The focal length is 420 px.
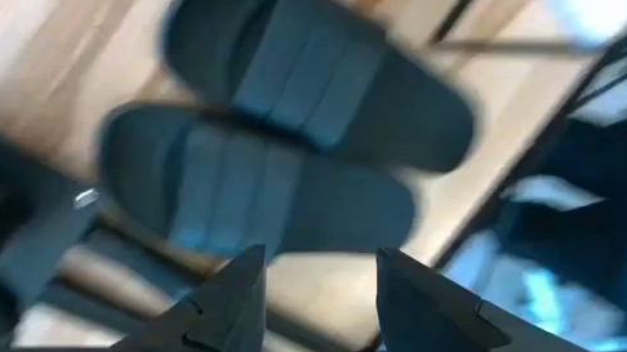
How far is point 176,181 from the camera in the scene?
0.959 ft

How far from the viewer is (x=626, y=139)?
467mm

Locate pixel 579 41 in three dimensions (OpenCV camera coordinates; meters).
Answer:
(0.261, -0.131, 0.429)

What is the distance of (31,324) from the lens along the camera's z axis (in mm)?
300

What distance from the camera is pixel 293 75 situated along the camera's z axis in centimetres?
29.2

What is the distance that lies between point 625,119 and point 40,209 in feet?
1.839

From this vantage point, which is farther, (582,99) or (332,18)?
(582,99)

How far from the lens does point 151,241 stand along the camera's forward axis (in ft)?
1.035

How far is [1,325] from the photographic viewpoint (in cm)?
15.5

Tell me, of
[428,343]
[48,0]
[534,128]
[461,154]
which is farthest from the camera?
[534,128]

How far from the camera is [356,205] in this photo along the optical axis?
0.348 metres

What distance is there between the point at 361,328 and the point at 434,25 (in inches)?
11.81

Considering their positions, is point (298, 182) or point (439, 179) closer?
point (298, 182)

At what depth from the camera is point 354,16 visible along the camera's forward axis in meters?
0.315

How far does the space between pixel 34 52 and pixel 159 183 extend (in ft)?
0.378

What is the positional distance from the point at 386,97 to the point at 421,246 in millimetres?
177

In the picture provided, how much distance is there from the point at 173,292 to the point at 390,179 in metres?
0.201

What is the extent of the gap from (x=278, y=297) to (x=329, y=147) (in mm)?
156

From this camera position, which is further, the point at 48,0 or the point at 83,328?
the point at 83,328

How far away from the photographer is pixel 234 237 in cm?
30.6

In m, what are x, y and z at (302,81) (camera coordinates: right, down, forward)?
(-0.008, -0.065, 0.291)

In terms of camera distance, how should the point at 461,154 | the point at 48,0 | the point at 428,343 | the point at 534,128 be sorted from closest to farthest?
the point at 428,343, the point at 48,0, the point at 461,154, the point at 534,128

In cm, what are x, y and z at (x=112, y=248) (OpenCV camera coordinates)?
(-14.7, 5.3, 29.5)
